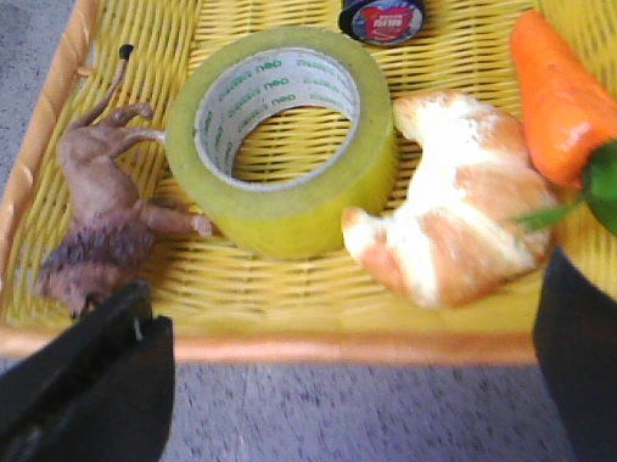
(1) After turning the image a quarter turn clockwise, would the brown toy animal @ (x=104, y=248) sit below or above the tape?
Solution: above
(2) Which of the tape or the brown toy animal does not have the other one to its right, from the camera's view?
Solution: the tape
